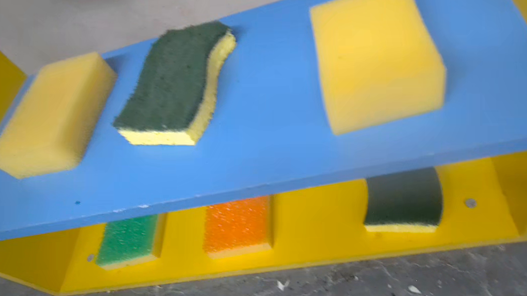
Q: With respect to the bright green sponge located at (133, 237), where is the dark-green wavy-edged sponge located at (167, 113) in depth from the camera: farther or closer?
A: Closer.
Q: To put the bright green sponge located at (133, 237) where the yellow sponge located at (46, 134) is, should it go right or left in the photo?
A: Left.
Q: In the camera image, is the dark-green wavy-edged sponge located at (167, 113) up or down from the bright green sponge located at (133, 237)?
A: Up.
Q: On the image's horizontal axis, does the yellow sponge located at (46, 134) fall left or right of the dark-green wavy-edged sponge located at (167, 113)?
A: Left.
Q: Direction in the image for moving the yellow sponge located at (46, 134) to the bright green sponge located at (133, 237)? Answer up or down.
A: Down.
